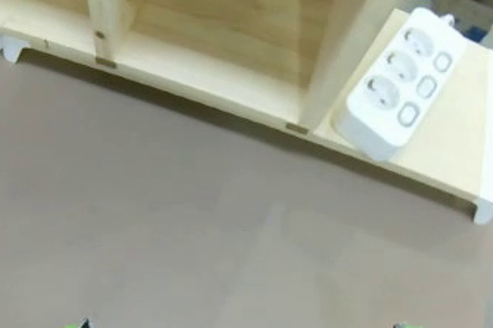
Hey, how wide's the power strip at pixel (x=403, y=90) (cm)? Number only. 7.1
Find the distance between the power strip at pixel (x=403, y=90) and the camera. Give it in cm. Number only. 48.8
